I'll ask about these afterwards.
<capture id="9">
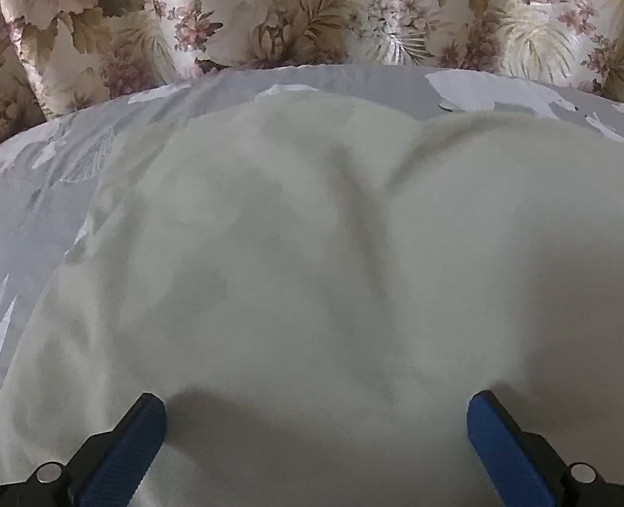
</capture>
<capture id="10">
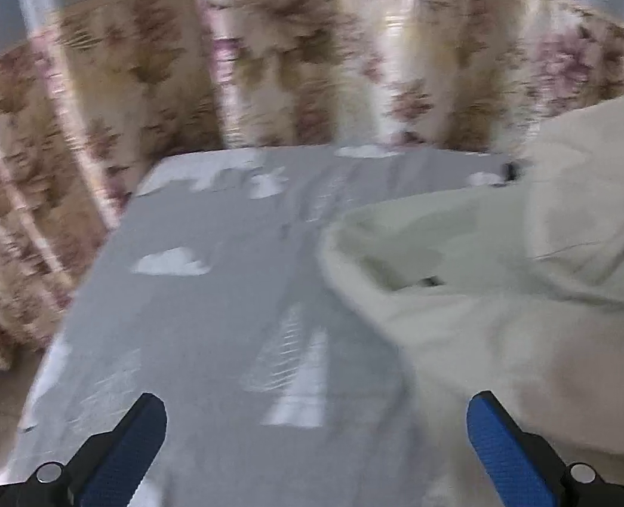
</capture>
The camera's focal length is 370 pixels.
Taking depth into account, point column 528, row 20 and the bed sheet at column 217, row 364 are 58.1 cm apart.
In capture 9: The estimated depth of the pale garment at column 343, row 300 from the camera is 13.3 cm.
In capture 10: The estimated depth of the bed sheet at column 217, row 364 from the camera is 25.3 cm.
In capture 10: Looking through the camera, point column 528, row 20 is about 38.4 cm away.
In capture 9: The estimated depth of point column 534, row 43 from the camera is 37.7 cm.
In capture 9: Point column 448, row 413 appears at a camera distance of 10.6 cm.
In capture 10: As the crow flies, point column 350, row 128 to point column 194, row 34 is 27.4 cm.
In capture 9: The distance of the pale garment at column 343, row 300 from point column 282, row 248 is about 3.2 cm.
